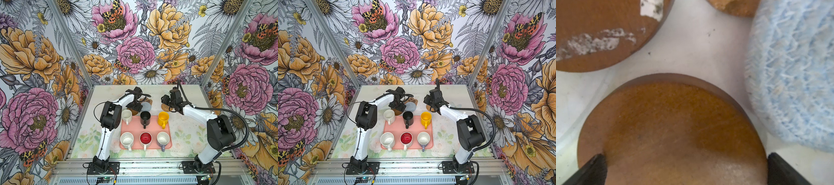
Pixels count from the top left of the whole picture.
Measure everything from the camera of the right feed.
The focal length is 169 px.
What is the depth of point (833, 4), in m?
0.061
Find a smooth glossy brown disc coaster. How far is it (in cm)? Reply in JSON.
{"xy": [673, 152], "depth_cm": 9.1}
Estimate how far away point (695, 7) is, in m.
0.081
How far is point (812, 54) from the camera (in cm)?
6.8
